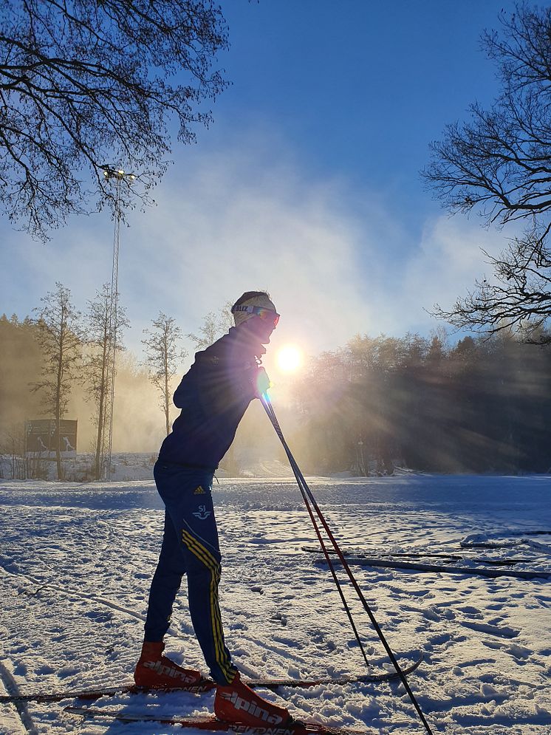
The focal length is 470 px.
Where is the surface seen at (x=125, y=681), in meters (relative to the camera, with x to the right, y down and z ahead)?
(-0.84, 1.76, 2.62)

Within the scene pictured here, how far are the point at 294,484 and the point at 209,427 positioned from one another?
14717 millimetres

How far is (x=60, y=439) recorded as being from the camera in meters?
26.1

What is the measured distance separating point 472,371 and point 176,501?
130ft

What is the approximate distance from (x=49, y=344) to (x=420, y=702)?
27.0 meters

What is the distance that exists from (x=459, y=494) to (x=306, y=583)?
10.9 metres

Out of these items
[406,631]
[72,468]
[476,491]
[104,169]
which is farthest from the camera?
[72,468]

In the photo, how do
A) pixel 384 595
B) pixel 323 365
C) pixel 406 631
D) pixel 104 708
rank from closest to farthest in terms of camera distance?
pixel 104 708 < pixel 406 631 < pixel 384 595 < pixel 323 365

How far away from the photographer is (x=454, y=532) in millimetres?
7492

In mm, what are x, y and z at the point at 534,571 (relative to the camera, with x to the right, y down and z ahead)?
(2643, 2081, 4781)

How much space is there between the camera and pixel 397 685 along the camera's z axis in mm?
2508

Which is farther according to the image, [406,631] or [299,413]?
[299,413]

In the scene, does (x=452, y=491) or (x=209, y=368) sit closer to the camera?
(x=209, y=368)

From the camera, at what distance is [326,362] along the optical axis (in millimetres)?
40281

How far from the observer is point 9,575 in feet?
16.5

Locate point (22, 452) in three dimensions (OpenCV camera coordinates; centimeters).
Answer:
(-1789, 601, 3312)

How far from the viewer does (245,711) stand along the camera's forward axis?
2115 mm

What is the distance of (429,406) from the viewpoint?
37.6 metres

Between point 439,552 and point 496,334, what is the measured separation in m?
10.1

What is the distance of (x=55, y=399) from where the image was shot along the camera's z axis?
25.5 m

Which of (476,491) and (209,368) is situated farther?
(476,491)

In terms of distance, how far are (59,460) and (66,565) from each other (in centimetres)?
2167

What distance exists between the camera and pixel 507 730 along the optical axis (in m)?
2.06
